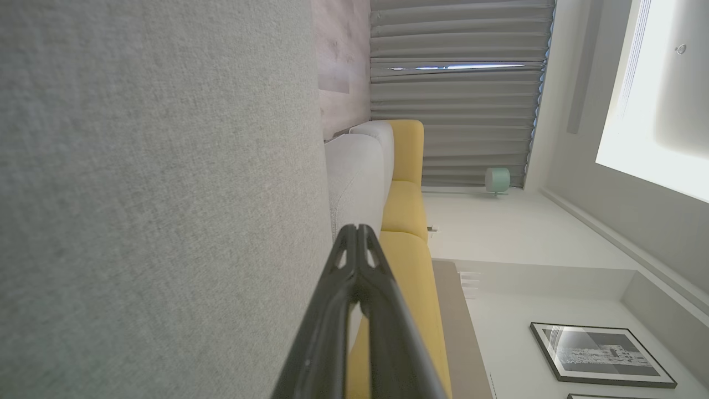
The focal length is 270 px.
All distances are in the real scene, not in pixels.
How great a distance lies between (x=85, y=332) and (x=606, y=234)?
10.114ft

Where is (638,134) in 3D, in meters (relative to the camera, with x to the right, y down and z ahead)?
(2.483, -0.672, 2.233)

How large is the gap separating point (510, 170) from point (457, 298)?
259.7cm

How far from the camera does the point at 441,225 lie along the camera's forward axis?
255.8 cm

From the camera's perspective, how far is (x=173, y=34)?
120mm

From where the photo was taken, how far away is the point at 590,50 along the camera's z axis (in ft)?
8.670

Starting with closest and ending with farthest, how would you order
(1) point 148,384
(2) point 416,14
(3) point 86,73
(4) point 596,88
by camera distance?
(3) point 86,73 → (1) point 148,384 → (4) point 596,88 → (2) point 416,14

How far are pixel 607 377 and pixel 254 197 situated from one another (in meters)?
1.991

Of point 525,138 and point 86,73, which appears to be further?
point 525,138

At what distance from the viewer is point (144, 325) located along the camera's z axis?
0.113 m

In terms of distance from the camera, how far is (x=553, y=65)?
9.626 feet

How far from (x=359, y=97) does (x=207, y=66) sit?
8.889ft

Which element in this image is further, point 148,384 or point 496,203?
point 496,203

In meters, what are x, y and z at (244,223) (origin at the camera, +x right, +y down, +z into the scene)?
(-0.072, 0.008, 0.176)

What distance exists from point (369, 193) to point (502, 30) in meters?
3.253

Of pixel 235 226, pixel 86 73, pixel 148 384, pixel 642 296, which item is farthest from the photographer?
pixel 642 296

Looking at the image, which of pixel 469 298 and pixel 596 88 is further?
pixel 596 88

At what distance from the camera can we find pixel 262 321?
0.664 ft

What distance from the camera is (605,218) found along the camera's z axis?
240.0cm

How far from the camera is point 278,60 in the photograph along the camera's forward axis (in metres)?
0.220

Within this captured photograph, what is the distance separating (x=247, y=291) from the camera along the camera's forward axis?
0.183 m

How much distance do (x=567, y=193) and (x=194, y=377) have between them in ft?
12.340

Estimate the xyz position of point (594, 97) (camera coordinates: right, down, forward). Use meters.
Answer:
(2.400, -1.139, 2.601)
